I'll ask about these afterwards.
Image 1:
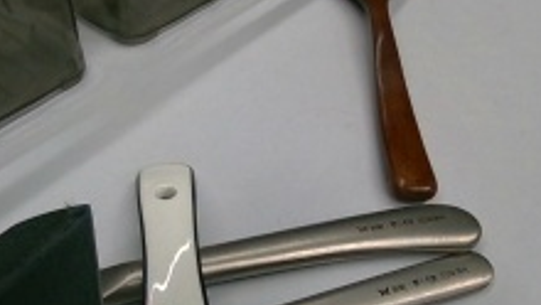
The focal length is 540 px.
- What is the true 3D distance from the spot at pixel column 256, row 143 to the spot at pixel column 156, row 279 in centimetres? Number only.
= 7.0
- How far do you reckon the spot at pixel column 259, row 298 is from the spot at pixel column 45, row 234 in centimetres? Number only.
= 8.3
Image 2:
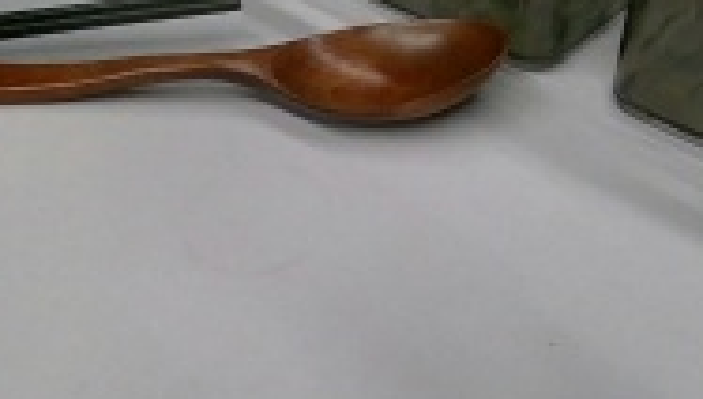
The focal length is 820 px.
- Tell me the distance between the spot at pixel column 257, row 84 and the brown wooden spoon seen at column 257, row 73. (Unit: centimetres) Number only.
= 0.3
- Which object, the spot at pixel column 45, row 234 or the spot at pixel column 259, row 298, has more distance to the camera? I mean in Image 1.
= spot at pixel column 259, row 298
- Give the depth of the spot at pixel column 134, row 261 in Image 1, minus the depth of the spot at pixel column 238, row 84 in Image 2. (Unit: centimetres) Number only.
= -9.3
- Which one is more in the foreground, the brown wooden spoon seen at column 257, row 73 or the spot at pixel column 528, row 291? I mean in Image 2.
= spot at pixel column 528, row 291
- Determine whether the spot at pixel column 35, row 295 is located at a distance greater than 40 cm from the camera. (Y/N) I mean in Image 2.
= N
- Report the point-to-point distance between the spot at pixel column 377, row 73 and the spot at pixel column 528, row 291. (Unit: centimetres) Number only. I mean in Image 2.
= 7.4
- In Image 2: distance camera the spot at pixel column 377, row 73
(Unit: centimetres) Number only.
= 22.6
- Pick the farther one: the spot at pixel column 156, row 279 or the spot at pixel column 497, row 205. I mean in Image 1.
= spot at pixel column 497, row 205
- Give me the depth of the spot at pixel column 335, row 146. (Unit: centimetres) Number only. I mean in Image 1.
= 19.3
